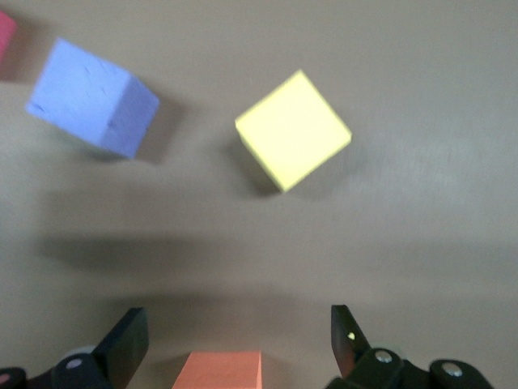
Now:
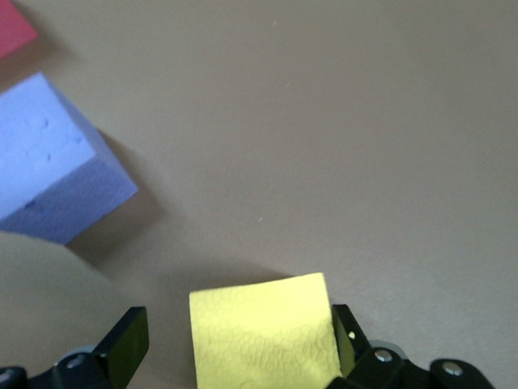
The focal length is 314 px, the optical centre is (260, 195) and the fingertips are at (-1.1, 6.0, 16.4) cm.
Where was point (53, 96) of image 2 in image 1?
[79, 50]
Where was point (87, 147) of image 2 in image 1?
[123, 73]
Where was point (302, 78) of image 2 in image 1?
out of view
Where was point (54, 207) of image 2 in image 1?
[122, 124]
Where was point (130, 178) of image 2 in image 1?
[152, 93]
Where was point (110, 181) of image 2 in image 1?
[143, 96]
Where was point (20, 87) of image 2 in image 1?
[54, 54]
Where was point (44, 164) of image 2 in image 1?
[103, 96]
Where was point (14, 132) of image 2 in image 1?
[72, 85]
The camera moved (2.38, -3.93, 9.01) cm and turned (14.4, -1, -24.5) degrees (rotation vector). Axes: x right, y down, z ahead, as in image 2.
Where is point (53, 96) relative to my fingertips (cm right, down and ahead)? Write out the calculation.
Match in image 1: (79, 50)
Lens distortion: small
Corrected for the turn = (79, 50) rotated by (-14.4, 1, 24.5) degrees = (156, 84)
Disparity in x = 156 - 53 = 103 px
Pixels from centre = 156 - 260 = -104 px
Depth = (focal length × move right - pixels from centre × move ahead) / disparity = (314 × 2.38 - (-104) × 9.01) / 103 = (747.32 - (-937.04)) / 103 = 1684.36 / 103 = 16.4 cm
Right of the camera ≈ -11.0 cm
Down from the camera ≈ -5.2 cm
Offset = (right, down, depth) - fingertips = (-11.0, -5.2, 16.4) - (-1.1, 6.0, 16.4) = (-9.9, -11.2, 0.0) cm
Is that point where the fingertips would close? no
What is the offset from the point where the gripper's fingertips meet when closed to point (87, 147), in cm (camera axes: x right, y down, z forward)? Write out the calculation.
Match in image 1: (123, 73)
Lens distortion: small
Corrected for the turn = (123, 73) rotated by (-14.4, 1, 24.5) degrees = (182, 116)
Disparity in x = 182 - 87 = 95 px
Pixels from centre = 182 - 260 = -78 px
Depth = (focal length × move right - pixels from centre × move ahead) / disparity = (314 × 2.38 - (-78) × 9.01) / 95 = (747.32 - (-702.78)) / 95 = 1450.1 / 95 = 15.3 cm
Right of the camera = (x - centre x) × depth / focal length = (87 - 260) × 15.3 / 314 = -8.4 cm
Down from the camera = (y - centre y) × depth / focal length = (147 - 195) × 15.3 / 314 = -2.3 cm
Offset = (right, down, depth) - fingertips = (-8.4, -2.3, 15.3) - (-1.1, 6.0, 16.4) = (-7.3, -8.3, -1.1) cm
Is that point where the fingertips would close? no
